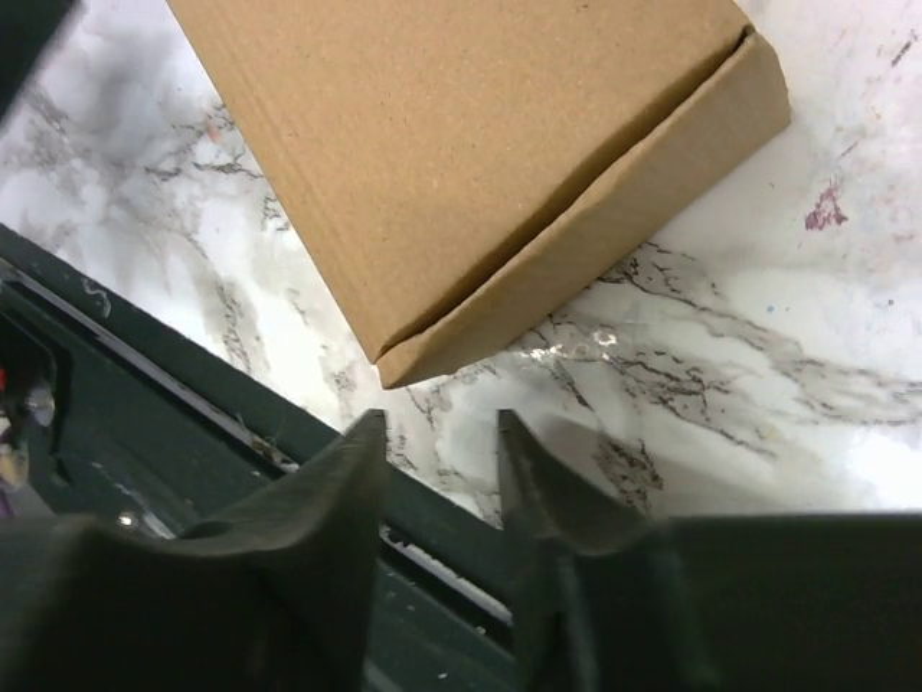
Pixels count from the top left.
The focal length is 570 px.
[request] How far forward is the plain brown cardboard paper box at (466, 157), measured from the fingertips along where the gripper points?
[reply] about 1.6 centimeters
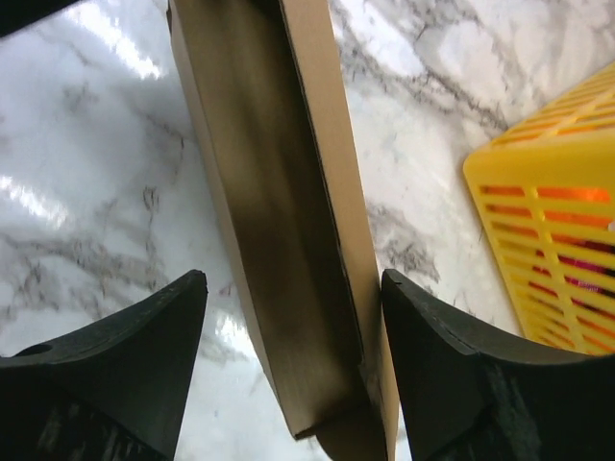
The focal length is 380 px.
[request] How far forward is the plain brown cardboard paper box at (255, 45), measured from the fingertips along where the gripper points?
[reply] about 5.4 centimeters
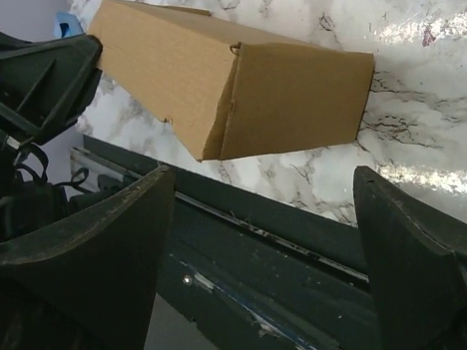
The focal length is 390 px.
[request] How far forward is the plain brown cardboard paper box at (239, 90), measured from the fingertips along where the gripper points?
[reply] about 3.3 centimeters
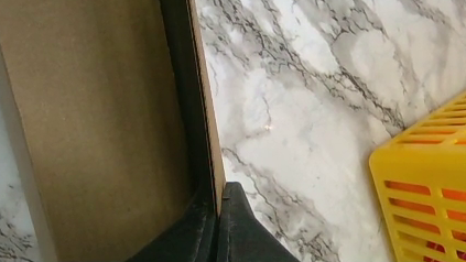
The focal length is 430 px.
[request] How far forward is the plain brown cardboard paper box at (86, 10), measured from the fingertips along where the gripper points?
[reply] about 3.0 centimeters
